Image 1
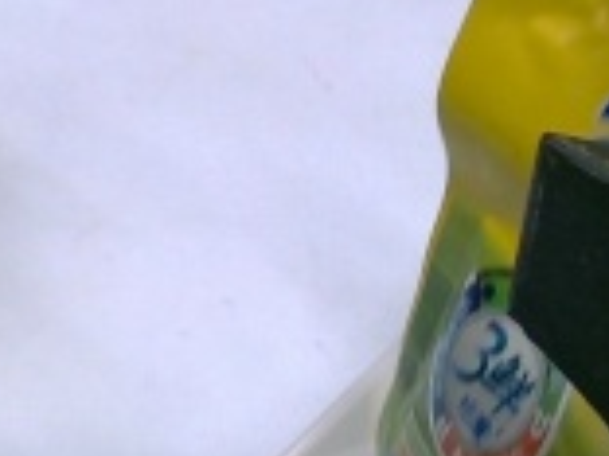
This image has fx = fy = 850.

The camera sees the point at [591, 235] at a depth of ten centimetres.
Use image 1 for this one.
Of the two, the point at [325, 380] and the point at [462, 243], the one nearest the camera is the point at [462, 243].
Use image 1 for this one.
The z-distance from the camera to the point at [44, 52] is forty-five centimetres.
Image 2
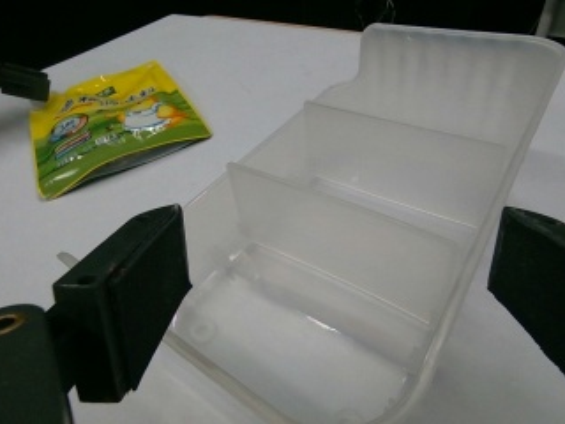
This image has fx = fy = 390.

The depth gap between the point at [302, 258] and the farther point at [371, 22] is one hundred fifty-five centimetres.
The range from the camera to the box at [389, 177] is twenty-four centimetres.
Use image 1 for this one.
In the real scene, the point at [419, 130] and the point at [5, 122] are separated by twenty centimetres, point to point.
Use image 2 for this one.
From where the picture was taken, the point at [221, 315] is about twenty-one centimetres away.
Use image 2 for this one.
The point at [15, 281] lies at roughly twenty-six centimetres from the camera.
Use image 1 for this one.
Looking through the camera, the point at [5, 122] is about forty centimetres away.
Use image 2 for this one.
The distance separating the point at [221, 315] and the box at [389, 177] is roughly thirteen centimetres.
